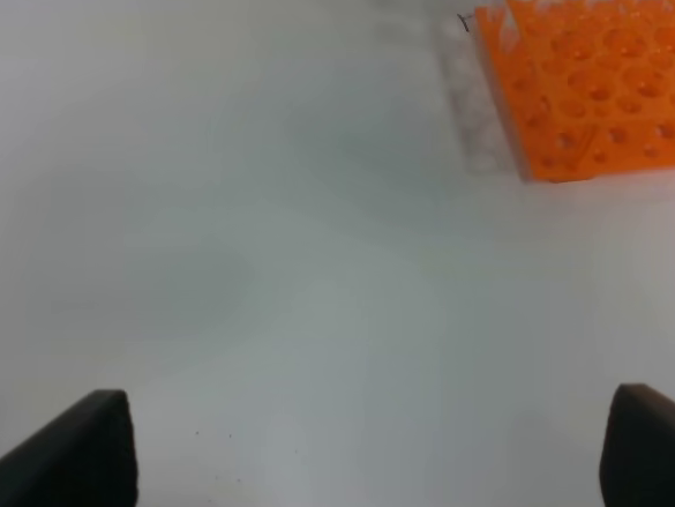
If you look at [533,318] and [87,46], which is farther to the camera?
[87,46]

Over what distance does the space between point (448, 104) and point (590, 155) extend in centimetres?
11.4

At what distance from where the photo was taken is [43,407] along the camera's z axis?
0.413 m

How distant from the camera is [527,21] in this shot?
47.3 cm

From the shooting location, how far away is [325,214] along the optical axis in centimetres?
47.7

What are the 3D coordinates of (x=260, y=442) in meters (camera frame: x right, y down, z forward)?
(-0.045, 0.110, 0.408)

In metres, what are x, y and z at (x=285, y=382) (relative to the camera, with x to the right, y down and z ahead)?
(-0.031, 0.078, 0.425)

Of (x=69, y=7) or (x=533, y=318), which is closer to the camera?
(x=533, y=318)

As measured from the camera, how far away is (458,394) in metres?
0.426

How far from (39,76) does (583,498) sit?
1.521 ft

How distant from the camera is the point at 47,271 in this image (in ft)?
1.481

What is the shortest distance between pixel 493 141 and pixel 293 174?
5.80 inches

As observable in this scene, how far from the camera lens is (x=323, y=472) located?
402 mm

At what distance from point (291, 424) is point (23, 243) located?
211 millimetres

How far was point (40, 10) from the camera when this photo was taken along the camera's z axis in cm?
55.2

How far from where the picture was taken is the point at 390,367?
43.1 centimetres

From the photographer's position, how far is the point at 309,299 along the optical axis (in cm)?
44.9

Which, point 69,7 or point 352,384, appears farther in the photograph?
point 69,7

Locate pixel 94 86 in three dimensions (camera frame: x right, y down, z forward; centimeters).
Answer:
(-17.8, -12.2, 51.9)

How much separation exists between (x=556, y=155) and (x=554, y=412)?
0.168 m

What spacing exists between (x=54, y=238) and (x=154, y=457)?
16.1 centimetres
